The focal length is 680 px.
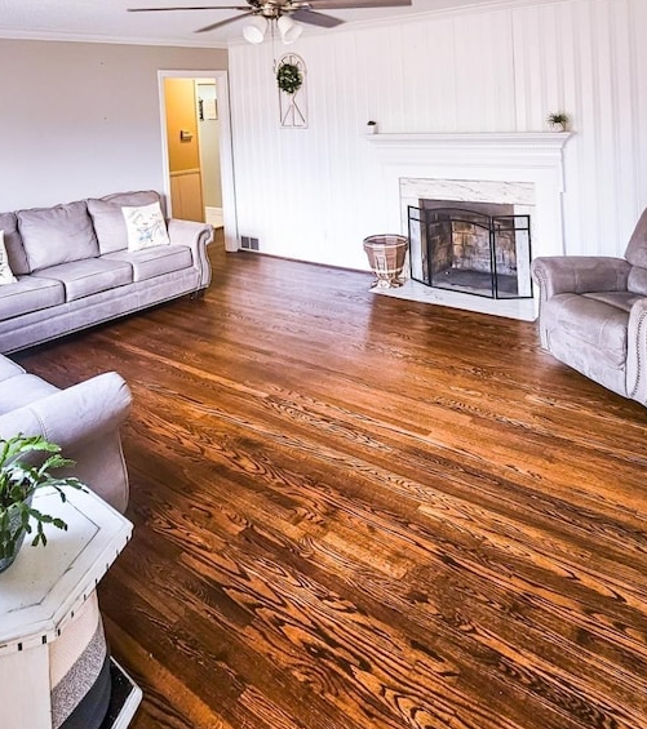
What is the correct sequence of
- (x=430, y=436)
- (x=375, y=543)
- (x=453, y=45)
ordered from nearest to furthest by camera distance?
(x=375, y=543) → (x=430, y=436) → (x=453, y=45)

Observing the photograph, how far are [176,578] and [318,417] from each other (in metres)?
1.50

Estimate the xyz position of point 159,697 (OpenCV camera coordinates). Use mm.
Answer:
(-478, 972, 1963)

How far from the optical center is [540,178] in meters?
5.47

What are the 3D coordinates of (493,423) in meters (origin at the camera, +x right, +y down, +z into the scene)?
(0.91, 0.32, 3.66)

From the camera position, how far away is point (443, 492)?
301 cm

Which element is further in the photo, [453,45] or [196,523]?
[453,45]

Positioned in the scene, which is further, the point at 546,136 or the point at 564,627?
the point at 546,136

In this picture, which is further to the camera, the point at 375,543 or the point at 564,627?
the point at 375,543

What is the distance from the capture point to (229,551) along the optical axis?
2.63 metres

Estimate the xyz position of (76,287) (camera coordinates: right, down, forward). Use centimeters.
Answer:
(-192, -60, 530)

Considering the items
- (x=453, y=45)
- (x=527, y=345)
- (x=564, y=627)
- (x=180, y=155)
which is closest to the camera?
(x=564, y=627)

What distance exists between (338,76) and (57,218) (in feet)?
9.99

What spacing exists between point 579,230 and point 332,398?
2691 mm

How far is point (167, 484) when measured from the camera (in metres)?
3.13

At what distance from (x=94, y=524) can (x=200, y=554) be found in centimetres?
82

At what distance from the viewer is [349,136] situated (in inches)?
270

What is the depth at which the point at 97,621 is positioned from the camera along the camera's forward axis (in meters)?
1.87

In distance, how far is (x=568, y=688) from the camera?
1.97 m

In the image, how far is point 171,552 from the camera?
2.63 meters

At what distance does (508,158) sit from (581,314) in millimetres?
2130

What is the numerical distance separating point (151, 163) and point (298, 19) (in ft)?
11.2

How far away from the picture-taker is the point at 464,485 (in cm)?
306
